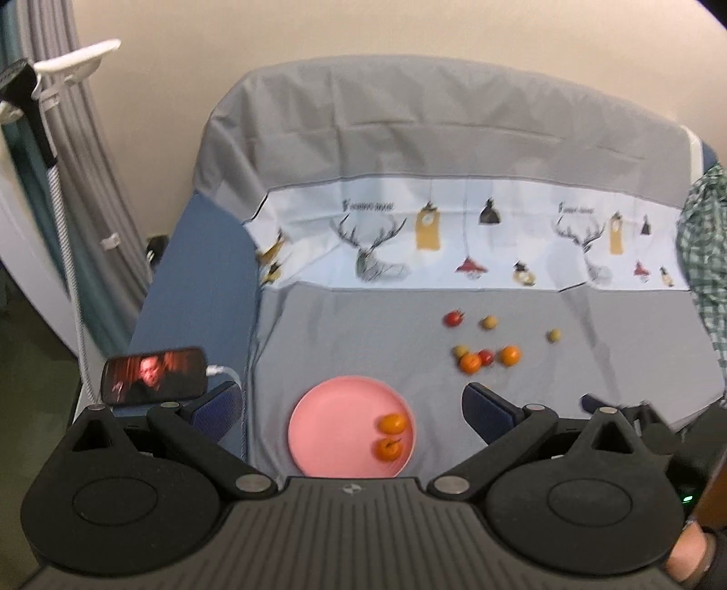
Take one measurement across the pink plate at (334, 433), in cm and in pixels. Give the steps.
Physical size ~ 20.0 cm
Edge pixels: (288, 427), (415, 427)
Apparent size = 415 - 288 = 127 px
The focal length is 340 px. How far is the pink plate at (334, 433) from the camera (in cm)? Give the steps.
Depth = focal length * physical size / apparent size = 340 * 20.0 / 127 = 53.5 cm
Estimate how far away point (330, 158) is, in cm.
70.3
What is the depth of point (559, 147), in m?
0.712
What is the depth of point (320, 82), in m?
0.607
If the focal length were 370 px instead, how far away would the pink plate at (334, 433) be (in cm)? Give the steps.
Depth = focal length * physical size / apparent size = 370 * 20.0 / 127 = 58.3 cm
